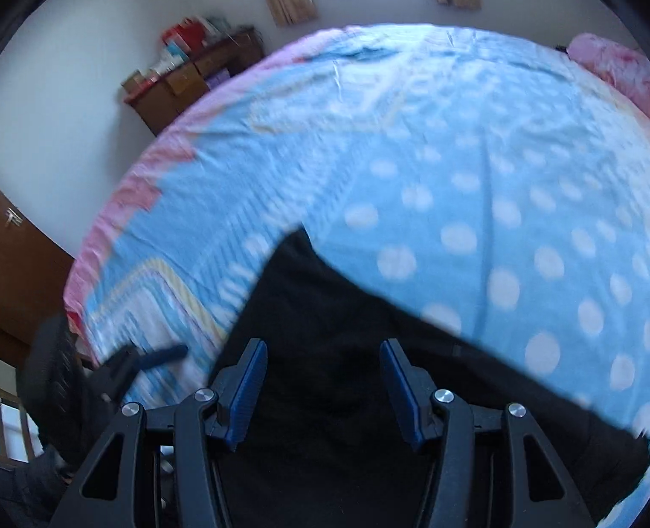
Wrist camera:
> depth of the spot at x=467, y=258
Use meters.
Approximately 0.186 m.
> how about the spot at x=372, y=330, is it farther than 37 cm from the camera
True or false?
False.
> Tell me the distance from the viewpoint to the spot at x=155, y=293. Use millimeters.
Approximately 271 mm.
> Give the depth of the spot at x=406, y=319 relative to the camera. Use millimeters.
Approximately 175 mm.
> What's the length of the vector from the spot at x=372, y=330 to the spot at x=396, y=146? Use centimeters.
Approximately 22.2 cm.
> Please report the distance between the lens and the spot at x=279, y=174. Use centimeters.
Approximately 31.4 cm.
